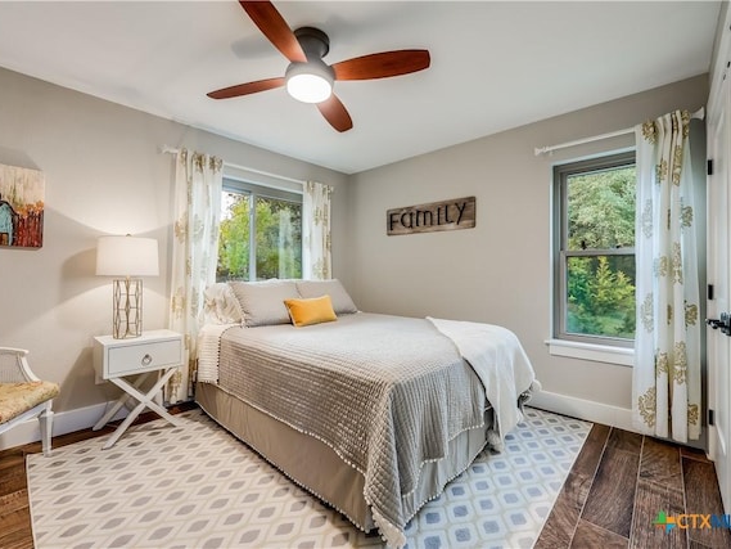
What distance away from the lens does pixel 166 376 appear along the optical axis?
7.90 feet

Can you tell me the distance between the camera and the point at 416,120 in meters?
2.96

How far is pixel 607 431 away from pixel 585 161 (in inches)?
81.9

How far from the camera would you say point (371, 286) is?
429cm

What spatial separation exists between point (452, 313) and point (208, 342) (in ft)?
7.51

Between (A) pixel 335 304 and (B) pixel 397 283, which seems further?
(B) pixel 397 283

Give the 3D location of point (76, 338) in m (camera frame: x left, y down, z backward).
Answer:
(2.09, 0.47, -2.37)

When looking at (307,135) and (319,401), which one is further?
(307,135)

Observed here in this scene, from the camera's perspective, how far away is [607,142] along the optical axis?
2.69 metres

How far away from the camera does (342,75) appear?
1.90 m

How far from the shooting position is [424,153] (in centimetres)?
374

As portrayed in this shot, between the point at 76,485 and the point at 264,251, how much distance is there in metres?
2.39

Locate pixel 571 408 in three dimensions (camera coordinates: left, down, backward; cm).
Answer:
(-164, 107, -280)

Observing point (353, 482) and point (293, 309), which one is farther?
point (293, 309)

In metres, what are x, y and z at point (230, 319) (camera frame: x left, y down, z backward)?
(1.11, 0.37, -2.73)

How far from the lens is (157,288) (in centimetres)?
278

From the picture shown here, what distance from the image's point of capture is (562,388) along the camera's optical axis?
286 cm

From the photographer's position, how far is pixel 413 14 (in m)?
1.76

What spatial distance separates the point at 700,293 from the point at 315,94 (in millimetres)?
2744

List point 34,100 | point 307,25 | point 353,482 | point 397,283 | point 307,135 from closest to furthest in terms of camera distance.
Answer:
point 353,482, point 307,25, point 34,100, point 307,135, point 397,283

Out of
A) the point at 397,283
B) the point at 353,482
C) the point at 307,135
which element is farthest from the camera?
the point at 397,283

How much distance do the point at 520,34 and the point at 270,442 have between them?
108 inches

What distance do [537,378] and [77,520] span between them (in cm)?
317
